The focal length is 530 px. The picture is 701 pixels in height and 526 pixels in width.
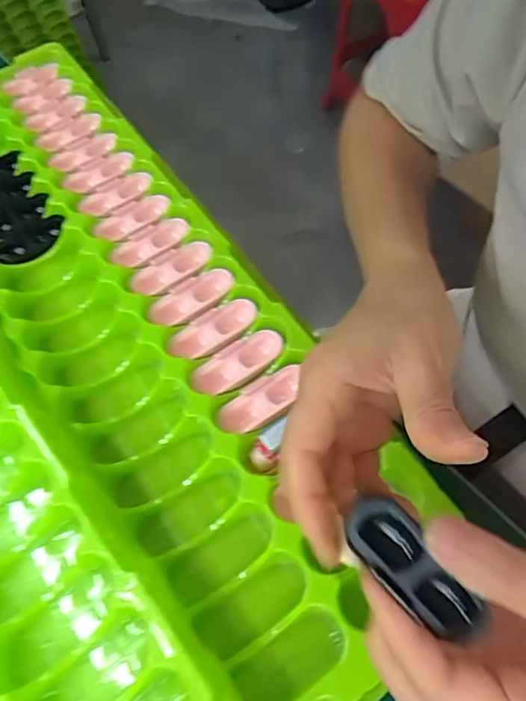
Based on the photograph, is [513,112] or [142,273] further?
[142,273]

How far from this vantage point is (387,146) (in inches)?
13.32

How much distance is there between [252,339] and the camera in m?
0.350

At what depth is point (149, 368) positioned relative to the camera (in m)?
0.365

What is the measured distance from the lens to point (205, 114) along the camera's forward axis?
179.1 cm

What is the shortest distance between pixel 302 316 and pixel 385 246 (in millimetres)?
1232

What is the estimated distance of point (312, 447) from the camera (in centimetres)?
20.7

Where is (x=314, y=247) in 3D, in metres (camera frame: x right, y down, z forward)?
(0.137, -0.275, 1.416)

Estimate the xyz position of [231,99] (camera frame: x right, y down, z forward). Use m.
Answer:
(-0.107, -0.868, 1.824)

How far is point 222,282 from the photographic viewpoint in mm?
378

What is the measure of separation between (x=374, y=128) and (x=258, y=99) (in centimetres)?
165.6

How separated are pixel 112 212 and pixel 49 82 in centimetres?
18.9

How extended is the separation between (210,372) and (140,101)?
166.0cm

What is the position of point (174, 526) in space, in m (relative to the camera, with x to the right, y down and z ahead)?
(-0.052, 0.103, 0.310)

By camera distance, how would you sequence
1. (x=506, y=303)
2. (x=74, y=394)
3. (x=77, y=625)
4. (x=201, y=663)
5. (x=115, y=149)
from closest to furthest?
(x=201, y=663) < (x=77, y=625) < (x=506, y=303) < (x=74, y=394) < (x=115, y=149)

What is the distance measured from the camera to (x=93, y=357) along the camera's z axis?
1.232 ft

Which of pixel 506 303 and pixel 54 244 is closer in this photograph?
pixel 506 303

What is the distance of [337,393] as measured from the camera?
0.215 m

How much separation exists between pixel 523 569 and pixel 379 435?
8.7cm

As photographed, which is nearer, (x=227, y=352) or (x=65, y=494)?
(x=65, y=494)

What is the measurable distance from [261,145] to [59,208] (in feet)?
4.077

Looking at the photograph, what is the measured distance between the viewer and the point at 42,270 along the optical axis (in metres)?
0.412

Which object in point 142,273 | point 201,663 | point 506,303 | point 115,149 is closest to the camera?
point 201,663
